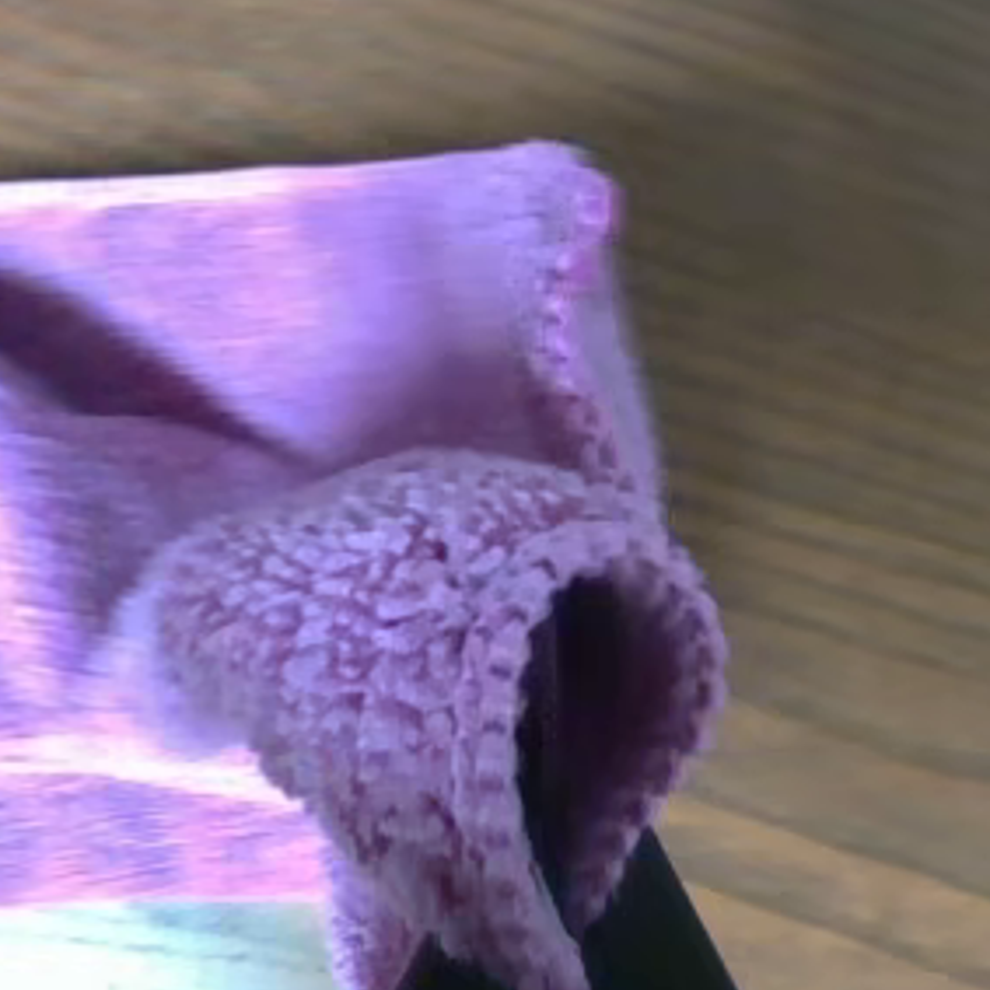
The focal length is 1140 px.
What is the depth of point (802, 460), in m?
0.200
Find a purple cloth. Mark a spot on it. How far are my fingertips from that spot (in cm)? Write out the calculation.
Where the fingertips would meet: pixel (543, 894), depth ≈ 9.5 cm
Purple cloth: pixel (22, 515), depth ≈ 16.7 cm
Forward = object depth - fingertip depth = 16.7 - 9.5 = 7.2 cm
Right of the fingertips ≈ -7.7 cm
Down from the fingertips ≈ -2.9 cm
Distance = √(forward² + right² + down²) = √(7.2² + (-7.7)² + (-2.9)²) = 10.9 cm
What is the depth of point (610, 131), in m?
0.196
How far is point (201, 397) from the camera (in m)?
0.176
